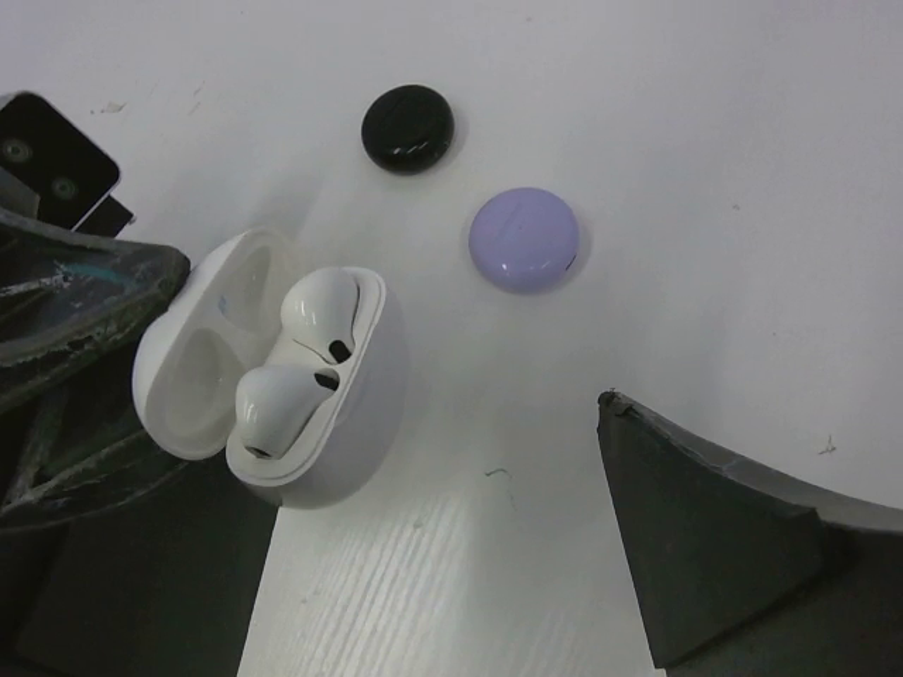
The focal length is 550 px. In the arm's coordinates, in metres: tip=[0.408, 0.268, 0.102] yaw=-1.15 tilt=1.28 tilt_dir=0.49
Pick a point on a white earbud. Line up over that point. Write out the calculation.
White earbud: at (320, 303)
Where the gripper would land: (444, 402)
Gap right in the picture: about -0.009 m
Gap up in the picture: about 0.004 m
Picture right, in the arm's axes = (cos(yaw), sin(yaw)) = (cos(-1.15), sin(-1.15)) = (0.408, -0.913)
Picture up, in the arm's axes = (-sin(yaw), cos(yaw)) = (0.913, 0.408)
Move = gap right * picture right + gap up * picture up = -0.009 * (0.408, -0.913) + 0.004 * (0.913, 0.408) = (0.000, 0.010) m
New position = tip + move = (0.408, 0.268) + (0.000, 0.010) = (0.408, 0.278) m
Length of the move = sqrt(0.000^2 + 0.010^2) = 0.010 m
Already lined up (within 0.02 m)? 0.010 < 0.02, so yes
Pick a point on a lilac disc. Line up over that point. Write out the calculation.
Lilac disc: at (525, 233)
Where the gripper would land: (444, 402)
Gap right in the picture: about 0.020 m
Gap up in the picture: about 0.092 m
Picture right, in the arm's axes = (cos(yaw), sin(yaw)) = (cos(-1.15), sin(-1.15)) = (0.408, -0.913)
Picture up, in the arm's axes = (-sin(yaw), cos(yaw)) = (0.913, 0.408)
Move = gap right * picture right + gap up * picture up = 0.020 * (0.408, -0.913) + 0.092 * (0.913, 0.408) = (0.092, 0.019) m
New position = tip + move = (0.408, 0.268) + (0.092, 0.019) = (0.500, 0.287) m
Length of the move = sqrt(0.092^2 + 0.019^2) = 0.094 m
Already lined up (within 0.02 m)? 0.094 >= 0.02, so no
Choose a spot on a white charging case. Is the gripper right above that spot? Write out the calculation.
White charging case: at (217, 332)
Where the gripper would land: (444, 402)
Gap right in the picture: about -0.027 m
Gap up in the picture: about -0.001 m
Picture right, in the arm's axes = (cos(yaw), sin(yaw)) = (cos(-1.15), sin(-1.15)) = (0.408, -0.913)
Picture up, in the arm's axes = (-sin(yaw), cos(yaw)) = (0.913, 0.408)
Move = gap right * picture right + gap up * picture up = -0.027 * (0.408, -0.913) + (-0.001) * (0.913, 0.408) = (-0.012, 0.024) m
New position = tip + move = (0.408, 0.268) + (-0.012, 0.024) = (0.396, 0.292) m
Length of the move = sqrt((-0.012)^2 + 0.024^2) = 0.027 m
Lined up (within 0.02 m)? 0.027 >= 0.02, so no
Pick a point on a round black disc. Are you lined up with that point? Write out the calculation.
Round black disc: at (409, 123)
Where the gripper would land: (444, 402)
Gap right in the picture: about -0.034 m
Gap up in the picture: about 0.166 m
Picture right, in the arm's axes = (cos(yaw), sin(yaw)) = (cos(-1.15), sin(-1.15)) = (0.408, -0.913)
Picture up, in the arm's axes = (-sin(yaw), cos(yaw)) = (0.913, 0.408)
Move = gap right * picture right + gap up * picture up = -0.034 * (0.408, -0.913) + 0.166 * (0.913, 0.408) = (0.138, 0.099) m
New position = tip + move = (0.408, 0.268) + (0.138, 0.099) = (0.546, 0.367) m
Length of the move = sqrt(0.138^2 + 0.099^2) = 0.170 m
Lined up (within 0.02 m)? 0.170 >= 0.02, so no
